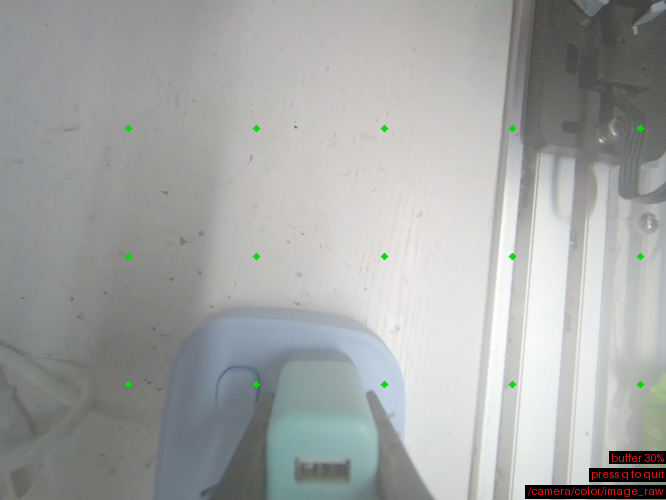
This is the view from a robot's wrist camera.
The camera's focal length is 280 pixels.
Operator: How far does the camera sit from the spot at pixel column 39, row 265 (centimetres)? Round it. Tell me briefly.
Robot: Estimated at 13cm.
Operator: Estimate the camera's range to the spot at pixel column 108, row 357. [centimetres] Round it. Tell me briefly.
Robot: Looks like 14cm.
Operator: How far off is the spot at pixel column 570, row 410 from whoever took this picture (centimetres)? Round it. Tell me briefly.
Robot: Its depth is about 16cm.
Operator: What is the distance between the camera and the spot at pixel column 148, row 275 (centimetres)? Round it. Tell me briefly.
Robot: The depth is 14cm.
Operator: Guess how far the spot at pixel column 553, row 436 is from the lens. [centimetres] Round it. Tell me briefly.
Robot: I'd say 15cm.
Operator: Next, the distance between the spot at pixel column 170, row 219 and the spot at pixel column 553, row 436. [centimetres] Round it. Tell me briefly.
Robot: Estimated: 23cm.
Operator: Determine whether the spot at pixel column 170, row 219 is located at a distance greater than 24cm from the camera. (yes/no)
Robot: no
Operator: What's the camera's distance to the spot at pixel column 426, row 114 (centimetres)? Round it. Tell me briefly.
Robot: About 16cm from the camera.
